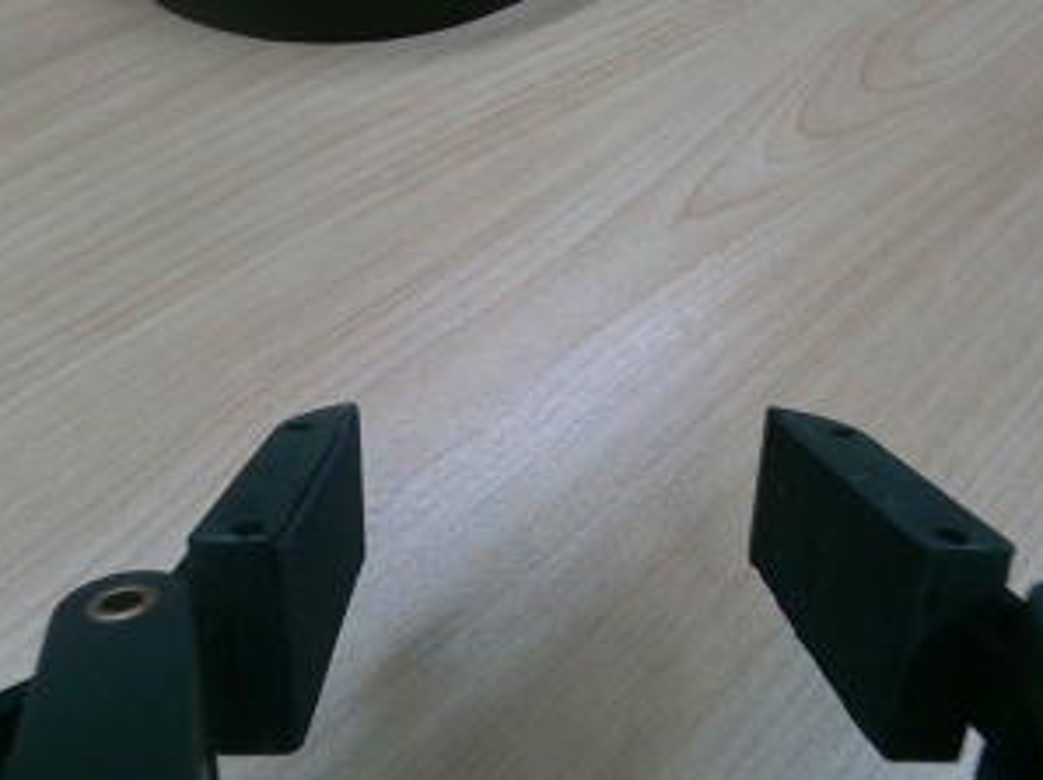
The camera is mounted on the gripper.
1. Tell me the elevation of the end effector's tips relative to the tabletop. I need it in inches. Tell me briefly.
The tips are 0.8 in up.
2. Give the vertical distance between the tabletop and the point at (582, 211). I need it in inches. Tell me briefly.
It's 0.0 in up.
